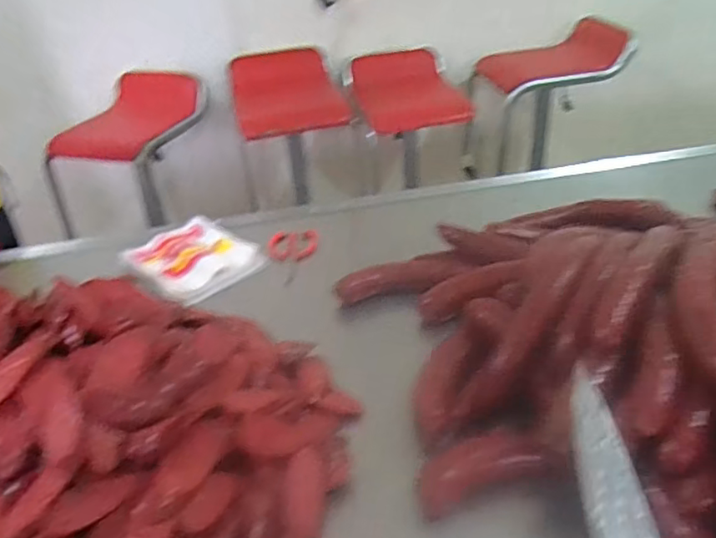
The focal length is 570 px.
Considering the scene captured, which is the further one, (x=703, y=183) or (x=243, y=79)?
(x=243, y=79)

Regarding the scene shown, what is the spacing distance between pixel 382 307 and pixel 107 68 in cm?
151.9

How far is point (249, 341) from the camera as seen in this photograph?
66.6cm

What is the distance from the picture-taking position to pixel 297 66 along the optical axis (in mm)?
1935

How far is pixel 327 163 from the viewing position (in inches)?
74.91

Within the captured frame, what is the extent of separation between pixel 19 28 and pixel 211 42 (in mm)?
573

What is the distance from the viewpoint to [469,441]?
558 mm

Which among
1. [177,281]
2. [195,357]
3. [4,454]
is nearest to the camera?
[4,454]

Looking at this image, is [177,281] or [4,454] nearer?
[4,454]

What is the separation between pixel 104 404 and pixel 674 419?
1.559 ft

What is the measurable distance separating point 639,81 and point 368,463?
2284mm

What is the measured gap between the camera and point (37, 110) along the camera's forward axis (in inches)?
70.08

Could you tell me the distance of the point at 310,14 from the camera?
76.25 inches

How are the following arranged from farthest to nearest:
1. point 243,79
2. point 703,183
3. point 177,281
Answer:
point 243,79 → point 703,183 → point 177,281

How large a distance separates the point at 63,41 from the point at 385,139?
3.450ft

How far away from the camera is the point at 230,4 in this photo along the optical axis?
1.934 metres

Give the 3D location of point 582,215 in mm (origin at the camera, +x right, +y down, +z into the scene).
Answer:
(332, -79, 853)

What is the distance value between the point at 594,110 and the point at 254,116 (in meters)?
1.418

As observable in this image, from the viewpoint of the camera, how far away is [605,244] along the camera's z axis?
0.660m

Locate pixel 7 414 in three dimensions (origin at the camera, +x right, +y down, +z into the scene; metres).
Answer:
(-0.304, 0.127, 0.500)

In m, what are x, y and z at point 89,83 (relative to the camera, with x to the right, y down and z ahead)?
(-0.858, -0.591, 1.838)

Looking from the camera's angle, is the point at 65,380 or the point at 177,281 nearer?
the point at 65,380

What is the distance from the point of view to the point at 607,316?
1.760ft
